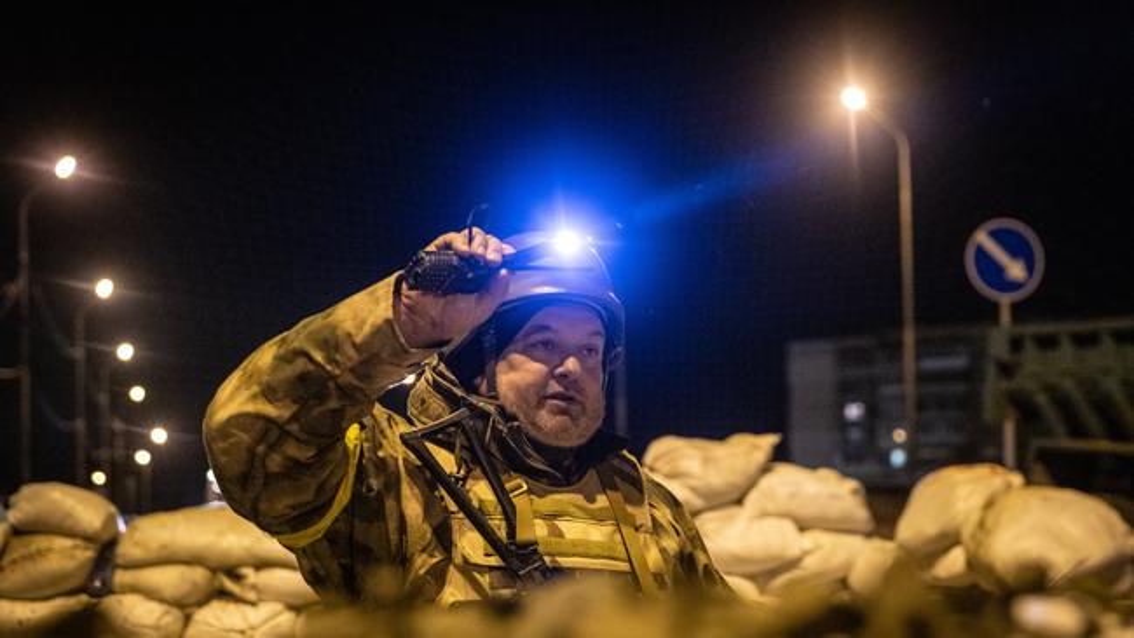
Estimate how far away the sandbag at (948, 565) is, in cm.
637.5
